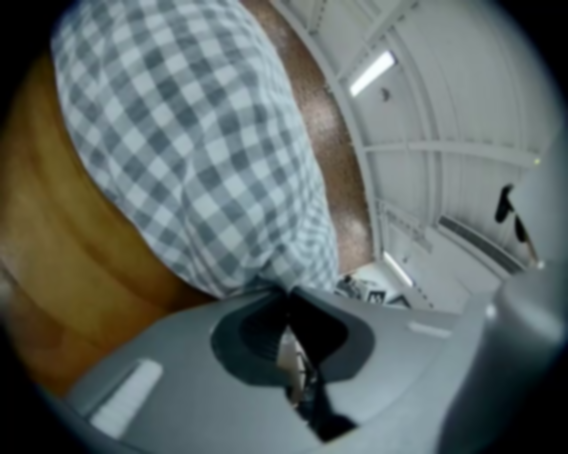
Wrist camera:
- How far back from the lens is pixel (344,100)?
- Approximately 186 centimetres.
